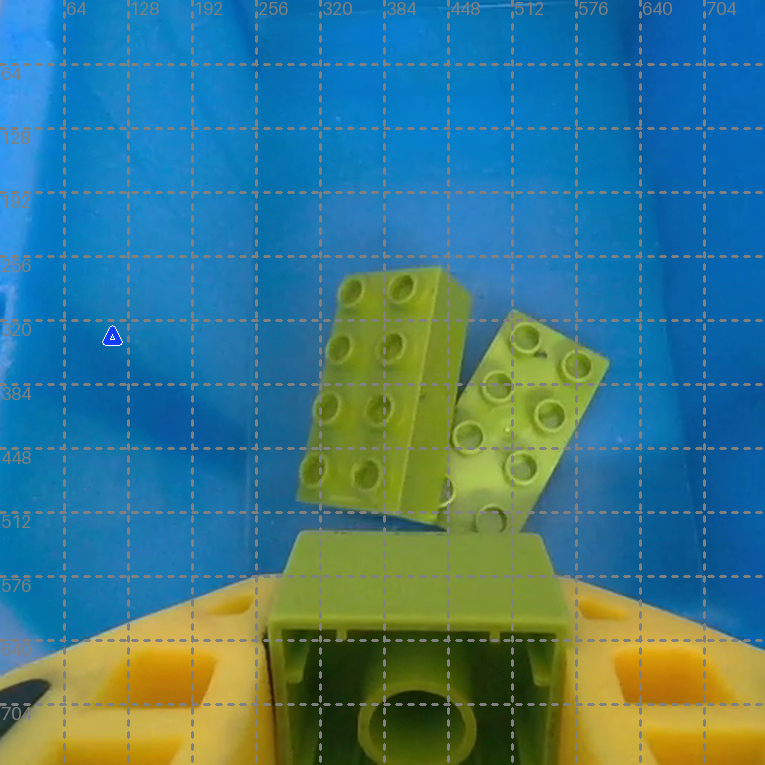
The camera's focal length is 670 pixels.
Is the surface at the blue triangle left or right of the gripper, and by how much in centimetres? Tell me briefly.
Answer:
5.2 centimetres left, roughly.
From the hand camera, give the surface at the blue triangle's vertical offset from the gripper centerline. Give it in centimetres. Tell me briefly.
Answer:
Roughly 2.8 centimetres up.
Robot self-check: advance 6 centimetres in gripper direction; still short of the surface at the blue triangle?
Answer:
No
